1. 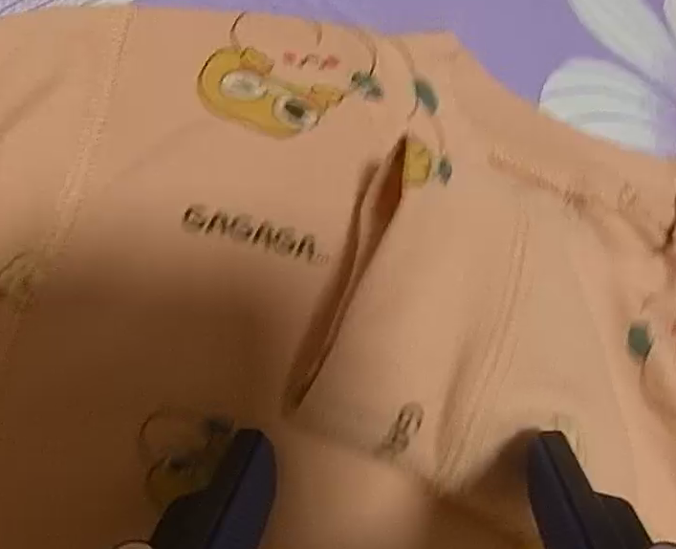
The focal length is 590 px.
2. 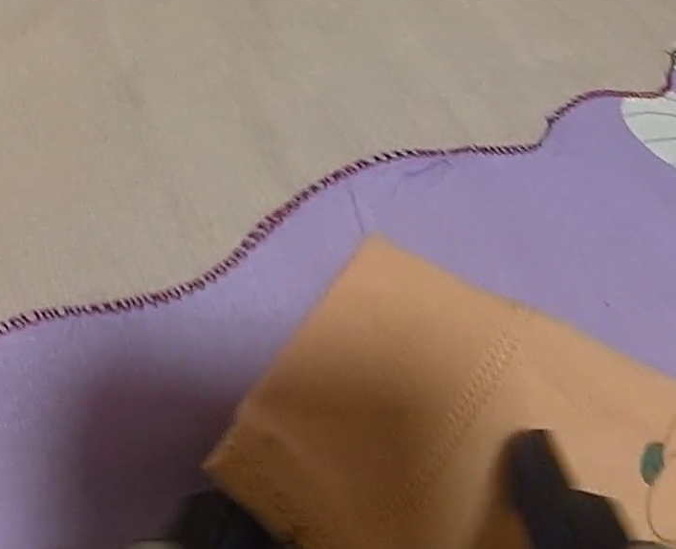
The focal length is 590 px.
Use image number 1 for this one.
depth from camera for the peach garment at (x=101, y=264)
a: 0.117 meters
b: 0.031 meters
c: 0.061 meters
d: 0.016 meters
a

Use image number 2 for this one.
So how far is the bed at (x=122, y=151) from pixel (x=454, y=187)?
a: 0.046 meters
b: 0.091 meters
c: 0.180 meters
b

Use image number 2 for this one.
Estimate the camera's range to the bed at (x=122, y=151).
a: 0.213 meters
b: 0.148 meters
b

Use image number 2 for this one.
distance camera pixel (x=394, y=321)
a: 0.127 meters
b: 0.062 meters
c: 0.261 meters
a

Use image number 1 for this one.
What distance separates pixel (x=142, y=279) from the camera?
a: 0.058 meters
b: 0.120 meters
b

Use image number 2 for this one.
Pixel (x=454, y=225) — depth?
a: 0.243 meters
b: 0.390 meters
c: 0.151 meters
c

